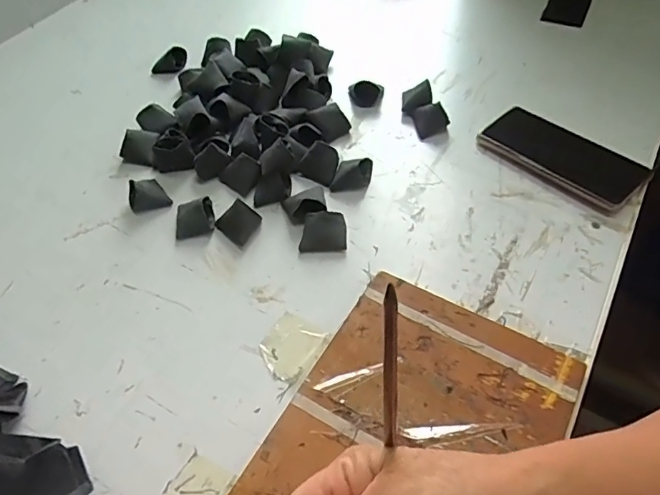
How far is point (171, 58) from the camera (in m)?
0.659
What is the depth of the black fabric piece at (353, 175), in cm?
52.8
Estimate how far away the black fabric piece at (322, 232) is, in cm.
47.9
